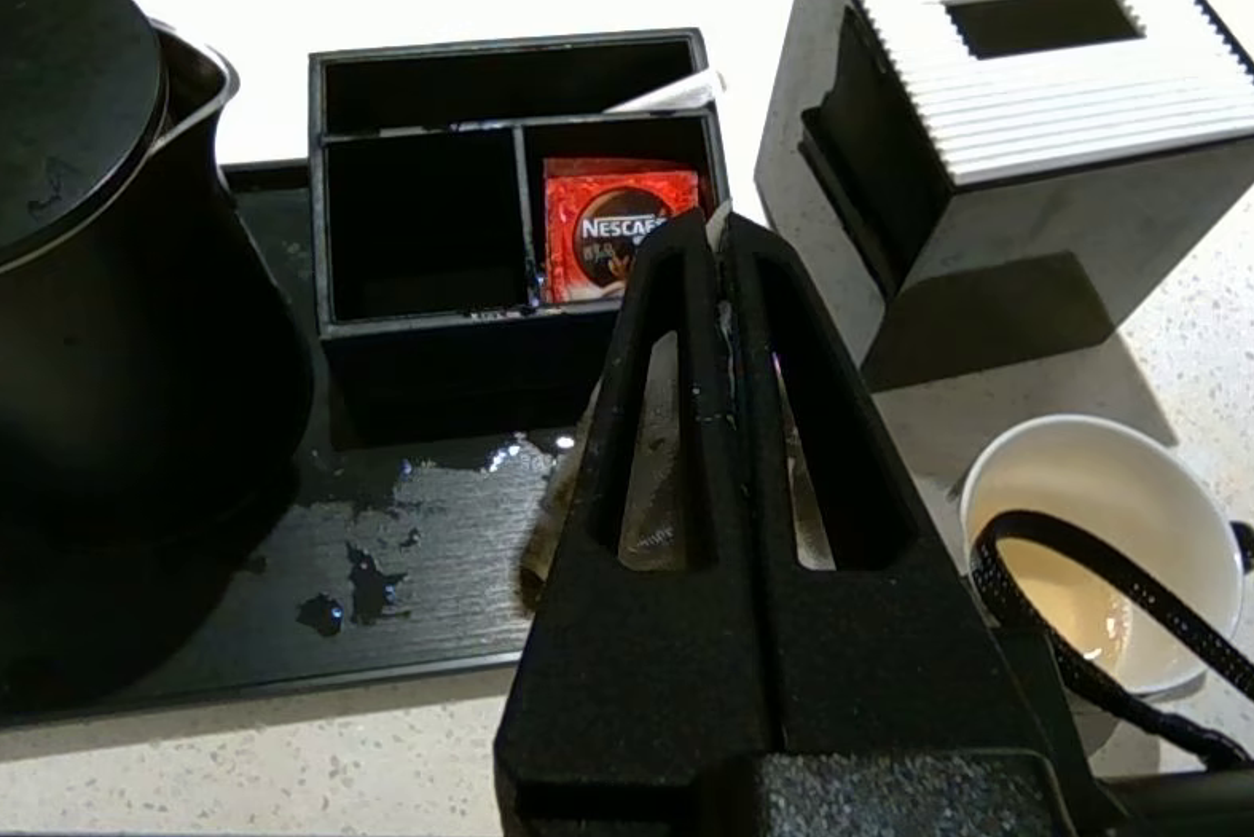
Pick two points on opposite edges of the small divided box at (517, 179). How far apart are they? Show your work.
Real size ≈ 16.1 cm
Opposite edges: (508, 40), (534, 428)
Size in pixels = √((534 - 508)² + (428 - 40)²) = 389 px
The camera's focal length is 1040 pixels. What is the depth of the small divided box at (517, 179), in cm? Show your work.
Depth = focal length × real size / size in pixels = 1040 × 16.1 / 389 = 43.0 cm
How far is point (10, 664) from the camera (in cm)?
36.9
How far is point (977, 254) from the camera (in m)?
0.366
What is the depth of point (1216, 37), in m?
0.367
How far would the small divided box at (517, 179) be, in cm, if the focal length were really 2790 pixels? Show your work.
Depth = focal length × real size / size in pixels = 2790 × 16.1 / 389 = 115.5 cm
